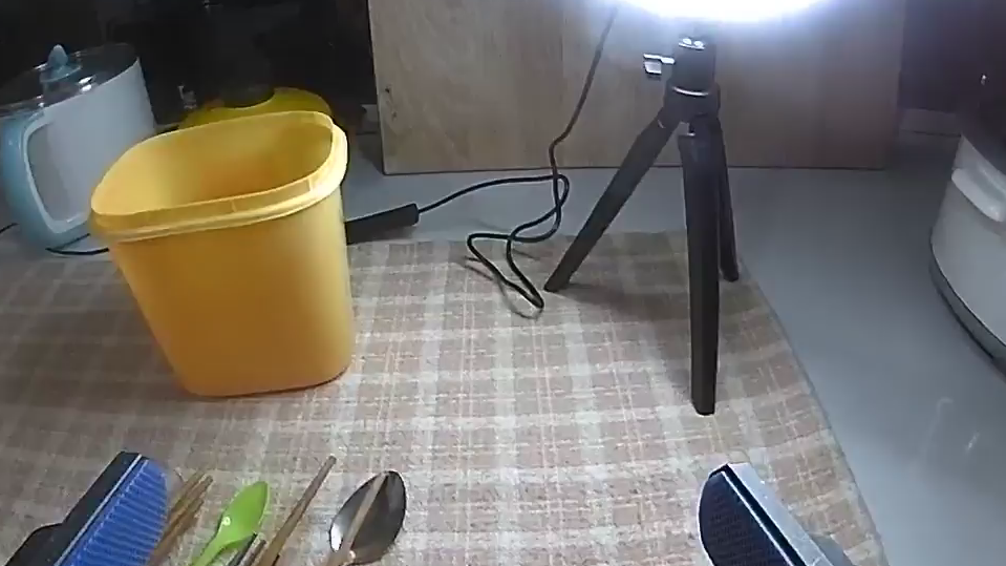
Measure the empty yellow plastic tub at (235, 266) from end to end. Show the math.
Physical size ≈ 18.0 cm
Endpoints: (216, 115), (225, 397)
Size in pixels = √((225 - 216)² + (397 - 115)²) = 282 px
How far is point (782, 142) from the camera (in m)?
0.58
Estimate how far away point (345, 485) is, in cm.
33.6
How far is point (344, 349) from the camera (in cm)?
39.9
